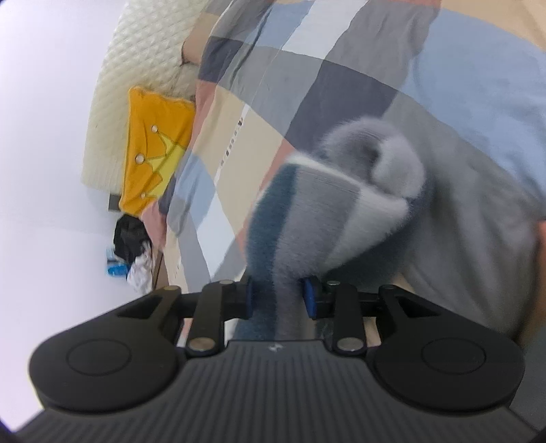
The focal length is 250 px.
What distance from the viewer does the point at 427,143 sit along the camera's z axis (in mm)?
226

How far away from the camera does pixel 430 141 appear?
8.80 inches

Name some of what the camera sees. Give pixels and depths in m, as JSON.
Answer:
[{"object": "pillow", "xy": [153, 136], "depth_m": 0.973}]

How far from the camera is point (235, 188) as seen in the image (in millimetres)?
575

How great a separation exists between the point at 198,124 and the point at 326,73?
1.974 feet

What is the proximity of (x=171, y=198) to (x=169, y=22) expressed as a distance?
0.78 meters

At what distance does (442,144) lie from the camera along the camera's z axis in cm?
21.1

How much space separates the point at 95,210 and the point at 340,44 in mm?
1663

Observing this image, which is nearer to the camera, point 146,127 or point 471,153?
point 471,153

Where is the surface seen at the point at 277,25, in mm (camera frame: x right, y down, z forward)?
(-1, -505, 548)

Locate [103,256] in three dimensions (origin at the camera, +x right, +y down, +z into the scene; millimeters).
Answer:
(-1186, 302, 1406)

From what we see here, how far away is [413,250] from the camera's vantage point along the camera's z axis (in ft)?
0.75

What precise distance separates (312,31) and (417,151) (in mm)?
373

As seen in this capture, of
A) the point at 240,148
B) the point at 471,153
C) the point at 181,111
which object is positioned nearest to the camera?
the point at 471,153

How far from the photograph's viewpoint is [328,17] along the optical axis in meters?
0.39

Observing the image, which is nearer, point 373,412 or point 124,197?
point 373,412

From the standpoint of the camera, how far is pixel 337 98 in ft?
1.14

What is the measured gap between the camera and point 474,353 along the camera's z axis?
4.4cm
